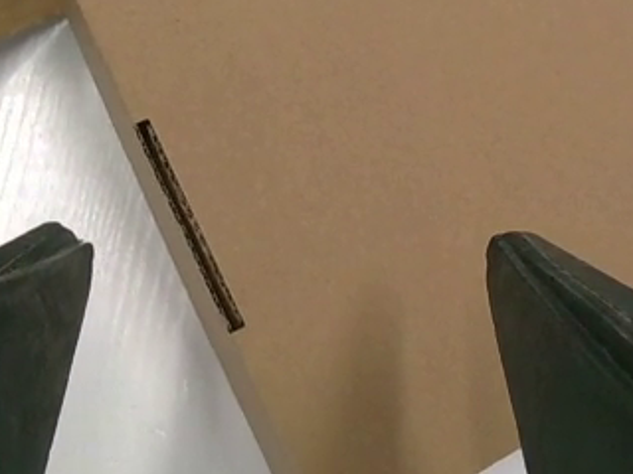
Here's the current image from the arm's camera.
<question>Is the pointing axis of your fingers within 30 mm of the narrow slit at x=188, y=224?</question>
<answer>Nope.</answer>
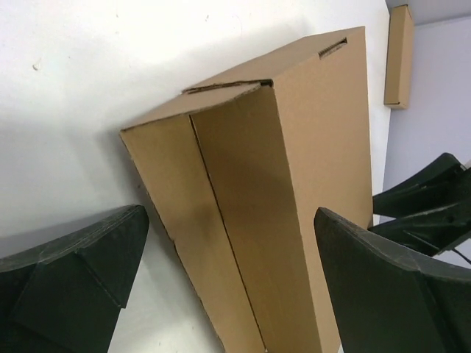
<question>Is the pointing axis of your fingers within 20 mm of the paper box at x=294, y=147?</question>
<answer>Nope.</answer>
